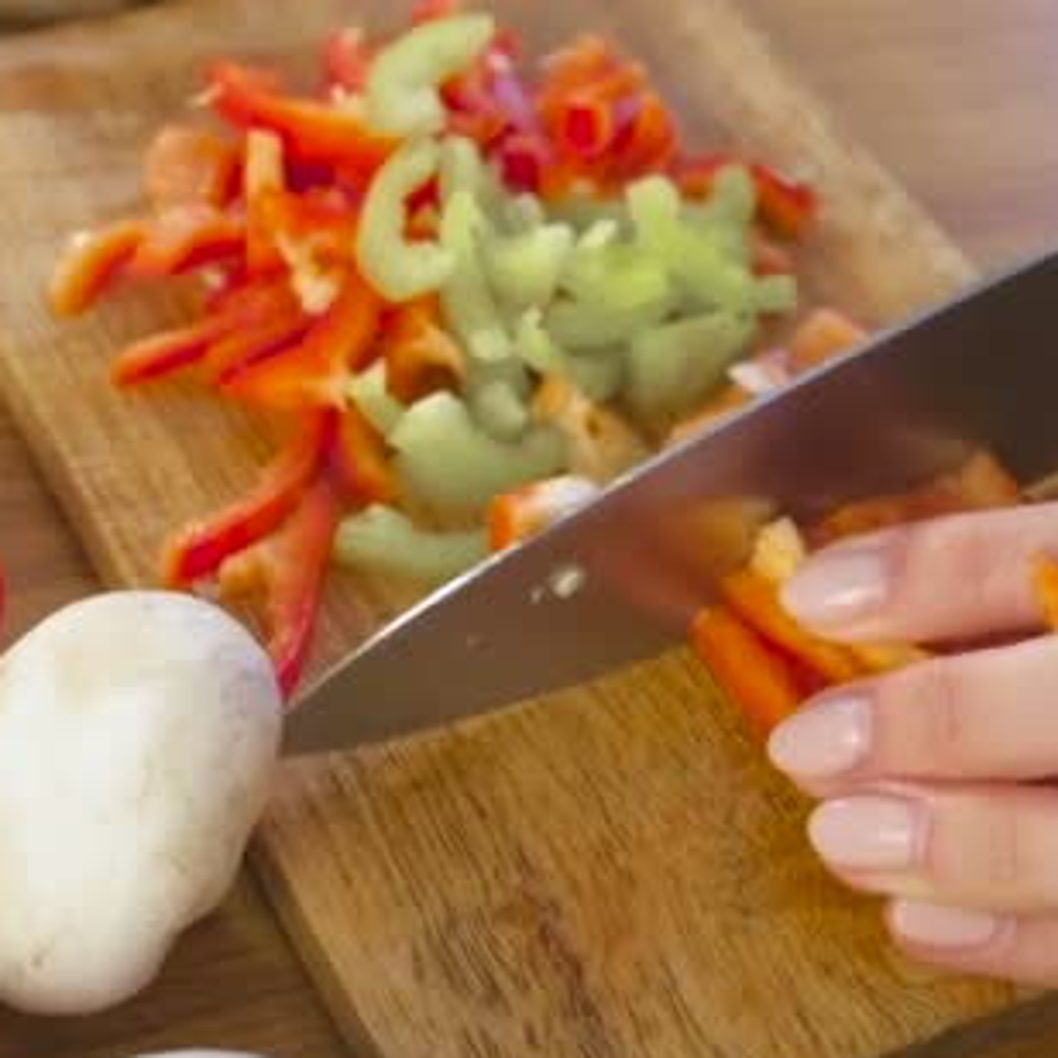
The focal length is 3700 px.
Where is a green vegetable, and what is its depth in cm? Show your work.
Pixel: (465, 455)
Edges: (389, 444), (561, 465)
Apparent size = √((561 - 389)² + (465 - 444)²) = 173 px
Physical size ≈ 2.8 cm
Depth = focal length × physical size / apparent size = 3700 × 2.8 / 173 = 59.9 cm
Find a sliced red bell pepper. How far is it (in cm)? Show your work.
Pixel: (290, 582)
Edges: (283, 695), (310, 486)
Apparent size = √((310 - 283)² + (695 - 486)²) = 211 px
Physical size ≈ 3.3 cm
Depth = focal length × physical size / apparent size = 3700 × 3.3 / 211 = 57.9 cm
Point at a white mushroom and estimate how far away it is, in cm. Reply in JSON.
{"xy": [94, 798], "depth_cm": 50.7}
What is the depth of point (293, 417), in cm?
60.4
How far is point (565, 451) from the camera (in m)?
0.594
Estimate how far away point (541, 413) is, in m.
0.597
